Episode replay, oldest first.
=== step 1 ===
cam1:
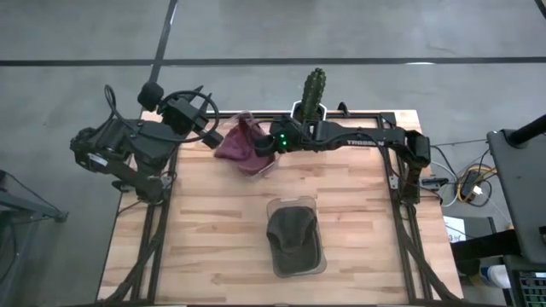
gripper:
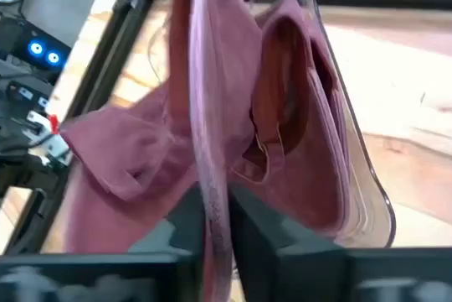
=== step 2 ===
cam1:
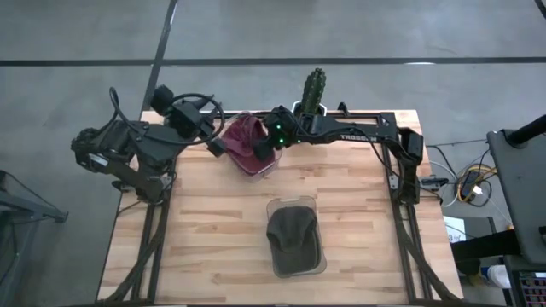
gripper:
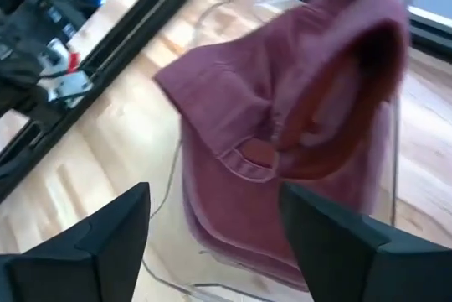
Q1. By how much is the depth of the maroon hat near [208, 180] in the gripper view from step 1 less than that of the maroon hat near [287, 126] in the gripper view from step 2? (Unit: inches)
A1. 3.9

